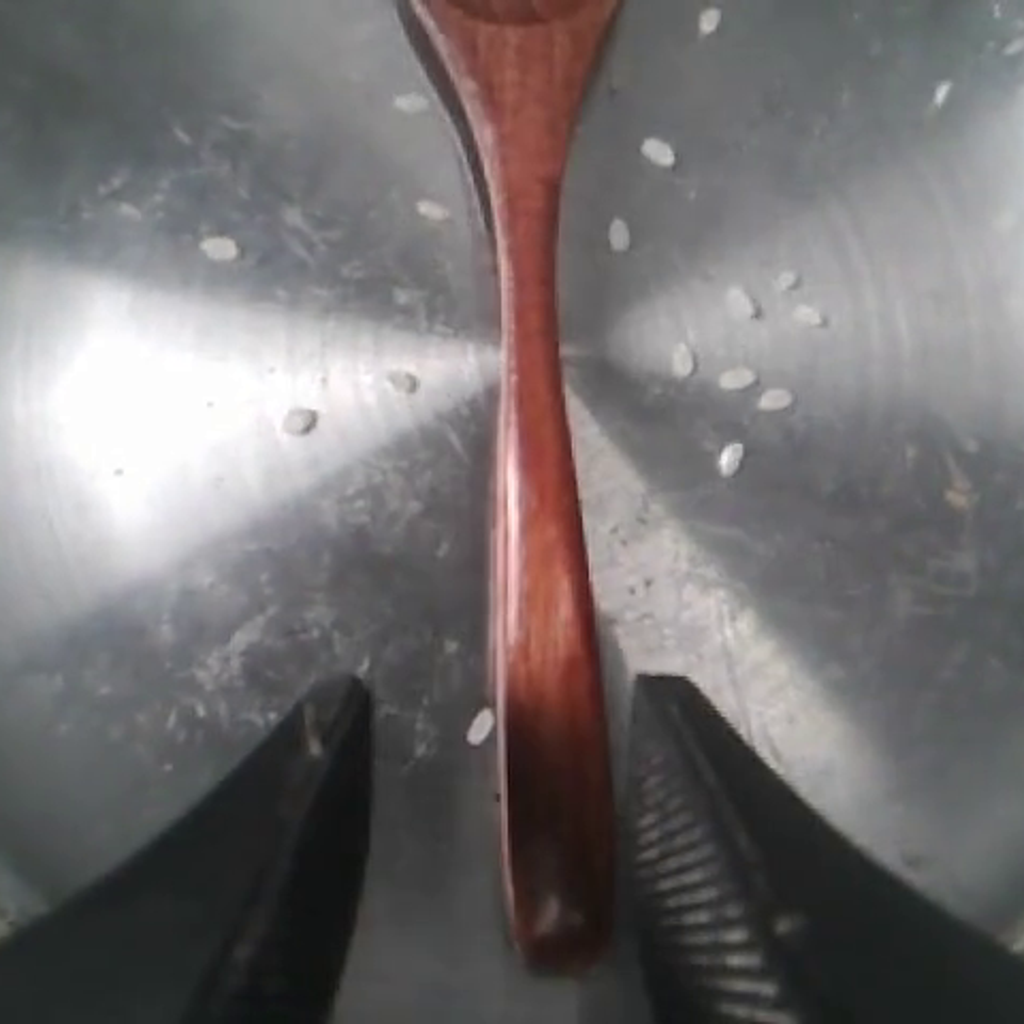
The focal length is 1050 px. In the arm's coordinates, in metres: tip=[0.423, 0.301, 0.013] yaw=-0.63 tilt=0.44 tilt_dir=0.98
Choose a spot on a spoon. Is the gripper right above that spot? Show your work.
Spoon: at (517, 58)
Going straight down, the gripper lands at: (506, 728)
Offset right in the image ≈ 0.000 m
Offset up in the image ≈ 0.092 m
Image right, in the arm's axes = (cos(yaw), sin(yaw)) = (cos(-0.63), sin(-0.63)) = (0.808, -0.589)
Image up, in the arm's axes = (-sin(yaw), cos(yaw)) = (0.589, 0.808)
Move = offset right · image right + offset up · image up = 0.000 · (0.808, -0.589) + 0.092 · (0.589, 0.808) = (0.054, 0.074) m
New position = tip + move = (0.423, 0.301) + (0.054, 0.074) = (0.477, 0.375) m
Distance to move = √(0.054² + 0.074²) = 0.092 m
Lined up (within 0.02 m)? 0.092 ≥ 0.02, so no
